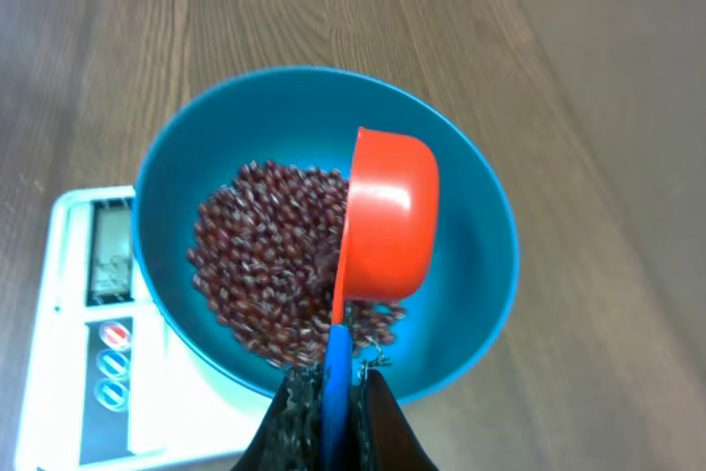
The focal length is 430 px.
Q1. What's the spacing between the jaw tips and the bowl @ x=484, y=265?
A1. approx. 5.2 inches

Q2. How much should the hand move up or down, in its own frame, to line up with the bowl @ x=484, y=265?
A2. down: 1.1 inches

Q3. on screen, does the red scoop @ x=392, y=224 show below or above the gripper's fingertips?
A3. above

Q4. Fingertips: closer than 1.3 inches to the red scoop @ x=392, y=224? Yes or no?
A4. no

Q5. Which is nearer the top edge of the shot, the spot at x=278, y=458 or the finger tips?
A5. the finger tips

